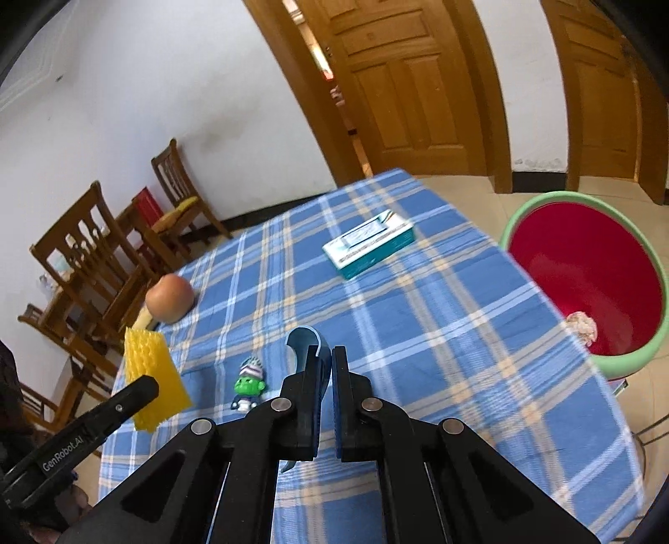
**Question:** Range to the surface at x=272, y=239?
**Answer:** It's about 38.0 cm away.

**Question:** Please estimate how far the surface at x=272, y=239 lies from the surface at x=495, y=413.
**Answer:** Around 35.3 cm, point to point.

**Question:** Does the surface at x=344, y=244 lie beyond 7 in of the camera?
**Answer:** Yes

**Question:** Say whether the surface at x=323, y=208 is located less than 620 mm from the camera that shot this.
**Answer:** Yes

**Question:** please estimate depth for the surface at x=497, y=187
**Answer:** Depth: 107.0 cm.

